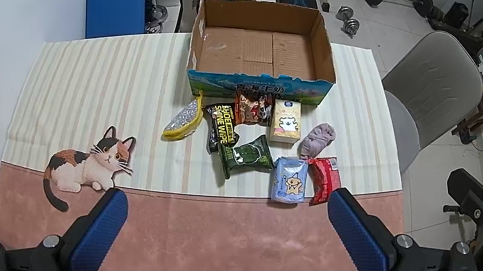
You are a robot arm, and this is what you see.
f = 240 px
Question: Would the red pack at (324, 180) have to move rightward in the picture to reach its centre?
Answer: No

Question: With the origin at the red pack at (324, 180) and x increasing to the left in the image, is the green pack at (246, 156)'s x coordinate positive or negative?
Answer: Positive

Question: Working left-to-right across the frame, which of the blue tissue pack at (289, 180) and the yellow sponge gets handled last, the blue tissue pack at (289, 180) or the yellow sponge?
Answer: The blue tissue pack

